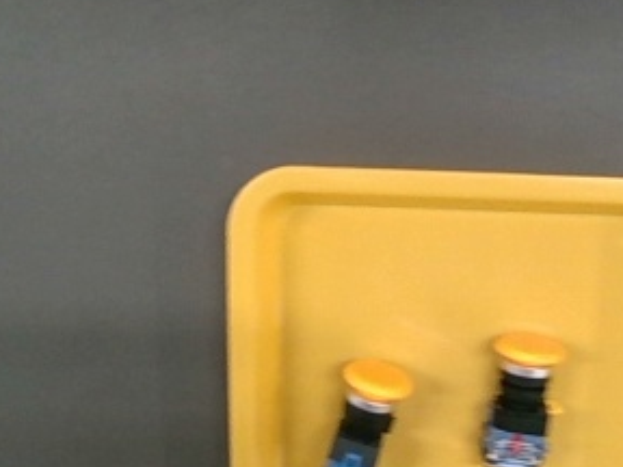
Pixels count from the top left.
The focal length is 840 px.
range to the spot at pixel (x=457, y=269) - 48.7 centimeters
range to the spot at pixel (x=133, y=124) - 50.9 centimeters
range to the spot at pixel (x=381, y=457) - 51.1 centimeters
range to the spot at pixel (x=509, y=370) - 46.2 centimeters
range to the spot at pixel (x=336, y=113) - 48.9 centimeters
